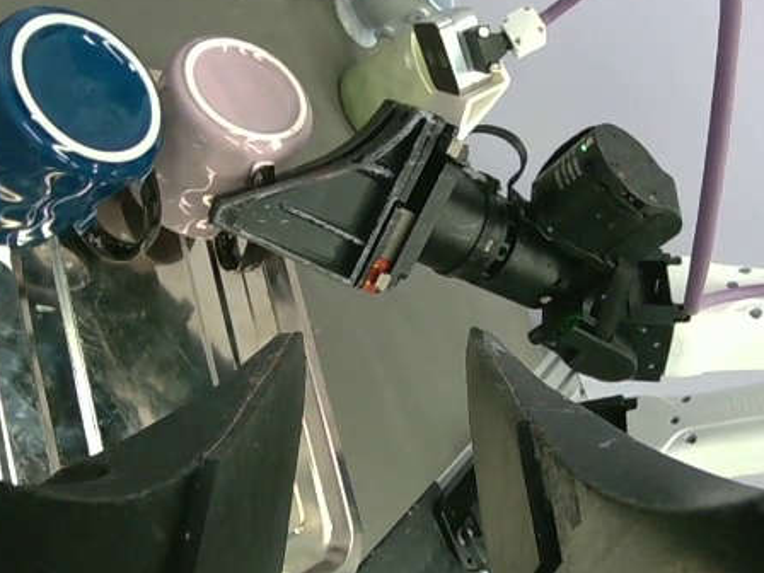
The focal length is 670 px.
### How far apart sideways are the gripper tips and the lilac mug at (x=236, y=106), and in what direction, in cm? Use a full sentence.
The sideways correction needed to align the end effector with the lilac mug at (x=236, y=106) is 7.9 cm to the left.

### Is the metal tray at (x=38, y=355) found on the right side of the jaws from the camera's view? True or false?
false

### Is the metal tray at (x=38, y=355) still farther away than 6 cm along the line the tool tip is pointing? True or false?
true

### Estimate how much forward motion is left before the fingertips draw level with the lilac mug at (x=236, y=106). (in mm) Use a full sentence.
The axial distance from the jaws to the lilac mug at (x=236, y=106) is 210 mm.

